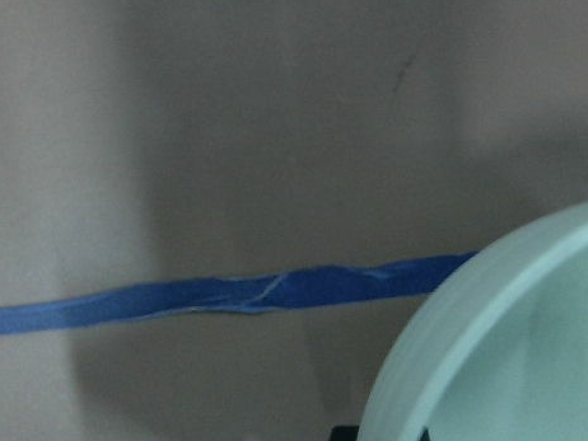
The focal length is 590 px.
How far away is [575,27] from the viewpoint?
6.04 inches

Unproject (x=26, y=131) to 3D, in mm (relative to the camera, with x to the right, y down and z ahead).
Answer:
(-62, -20, 141)

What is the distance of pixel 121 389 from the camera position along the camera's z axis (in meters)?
0.152

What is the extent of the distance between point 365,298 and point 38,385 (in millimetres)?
85

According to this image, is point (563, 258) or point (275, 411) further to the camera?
point (275, 411)

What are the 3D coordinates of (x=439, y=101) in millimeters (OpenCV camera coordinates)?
(37, -31, 152)

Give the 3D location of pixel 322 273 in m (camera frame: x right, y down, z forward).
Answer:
(0.007, 0.014, 0.153)

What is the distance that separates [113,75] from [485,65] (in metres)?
0.092

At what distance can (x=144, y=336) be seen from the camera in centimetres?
15.0

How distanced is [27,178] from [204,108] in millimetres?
44

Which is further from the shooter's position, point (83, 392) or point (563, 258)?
point (83, 392)

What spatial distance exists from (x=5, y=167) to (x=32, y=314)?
0.036m

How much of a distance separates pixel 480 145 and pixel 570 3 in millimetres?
43

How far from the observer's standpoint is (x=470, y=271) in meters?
0.139

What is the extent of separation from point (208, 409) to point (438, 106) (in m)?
0.099

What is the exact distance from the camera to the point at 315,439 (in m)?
0.159

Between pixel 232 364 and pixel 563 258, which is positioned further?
pixel 232 364

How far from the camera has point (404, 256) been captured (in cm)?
15.5

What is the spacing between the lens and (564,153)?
0.517ft

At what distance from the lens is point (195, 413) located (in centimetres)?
15.4

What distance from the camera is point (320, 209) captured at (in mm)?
151
